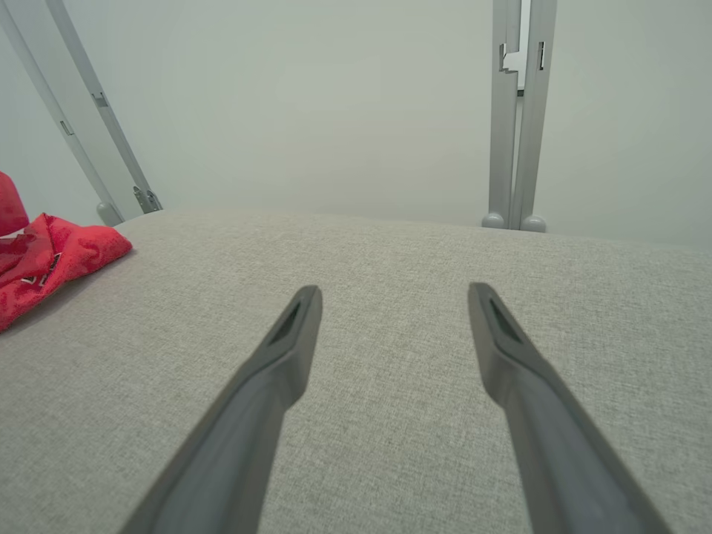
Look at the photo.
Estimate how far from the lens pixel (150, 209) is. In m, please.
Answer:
~1.151 metres
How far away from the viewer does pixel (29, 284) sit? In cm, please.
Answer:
~35.2 centimetres
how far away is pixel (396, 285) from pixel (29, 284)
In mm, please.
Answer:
~341 millimetres
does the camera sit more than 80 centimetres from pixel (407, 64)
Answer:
no
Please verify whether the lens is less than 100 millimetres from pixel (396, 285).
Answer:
no
